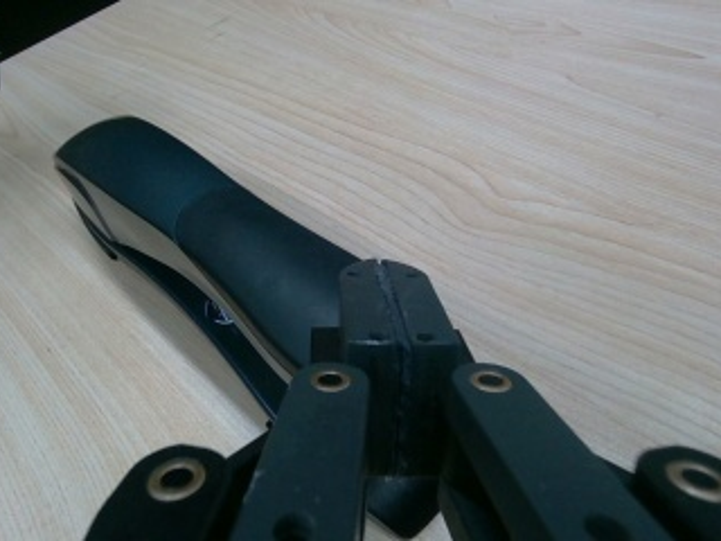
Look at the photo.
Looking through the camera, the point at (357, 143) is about 28.3 centimeters away.
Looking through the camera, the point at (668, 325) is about 18.9 centimeters away.
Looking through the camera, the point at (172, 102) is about 33.9 centimeters away.
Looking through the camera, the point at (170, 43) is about 39.8 centimeters away.
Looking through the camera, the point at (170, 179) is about 19.5 centimeters away.
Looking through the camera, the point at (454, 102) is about 29.5 centimeters away.
